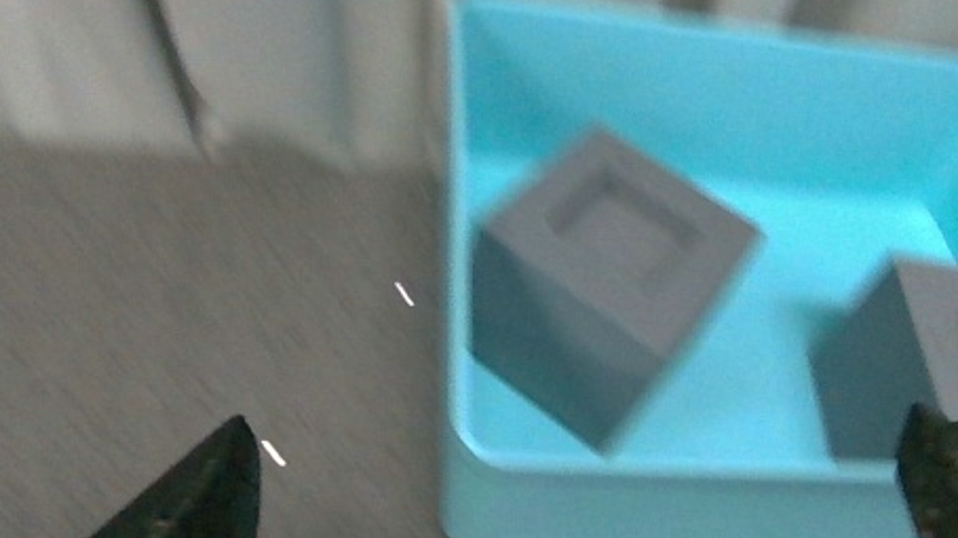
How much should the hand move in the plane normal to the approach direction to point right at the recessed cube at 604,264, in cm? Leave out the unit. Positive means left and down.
-3.5, 9.0

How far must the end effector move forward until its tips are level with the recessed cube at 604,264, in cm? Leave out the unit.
21.0

